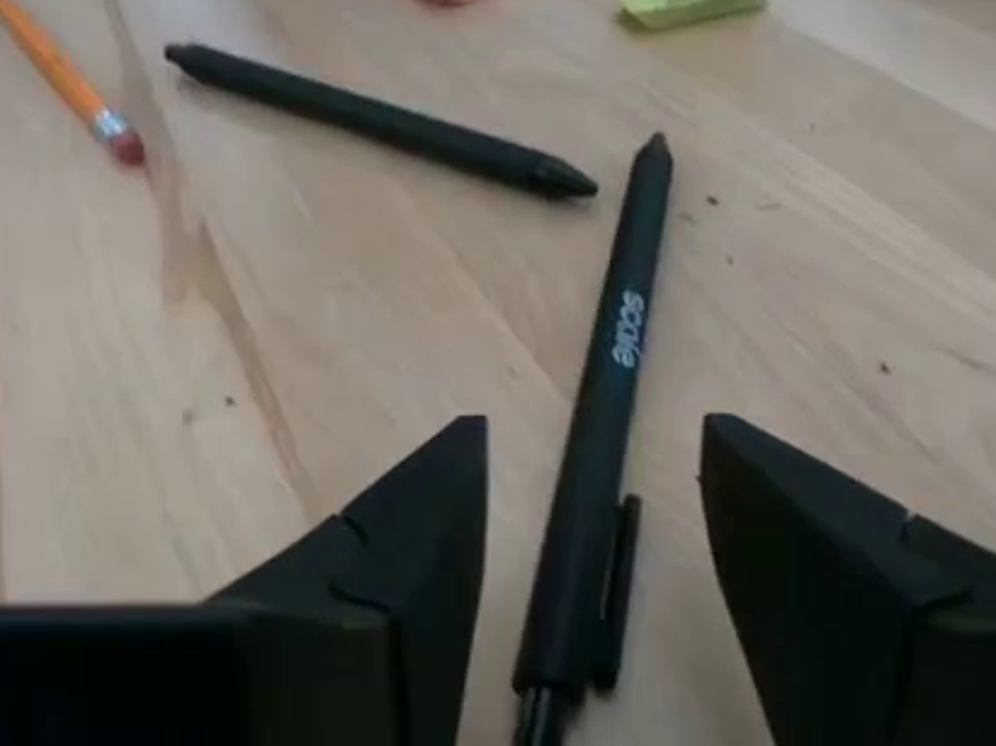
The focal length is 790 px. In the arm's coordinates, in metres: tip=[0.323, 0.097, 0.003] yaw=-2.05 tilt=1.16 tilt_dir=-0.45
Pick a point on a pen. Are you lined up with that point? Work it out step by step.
Pen: at (591, 482)
Where the gripper would land if lowered vertically: (592, 505)
Gap right in the image: about 0.000 m
Gap up in the image: about 0.004 m
Image right, in the arm's axes = (cos(yaw), sin(yaw)) = (cos(-2.05), sin(-2.05)) = (-0.461, -0.887)
Image up, in the arm's axes = (-sin(yaw), cos(yaw)) = (0.887, -0.461)
Move = gap right * image right + gap up * image up = 0.000 * (-0.461, -0.887) + 0.004 * (0.887, -0.461) = (0.004, -0.002) m
New position = tip + move = (0.323, 0.097) + (0.004, -0.002) = (0.327, 0.095) m
Length of the move = sqrt(0.004^2 + (-0.002)^2) = 0.004 m
Lined up (within 0.02 m)? 0.004 < 0.02, so yes
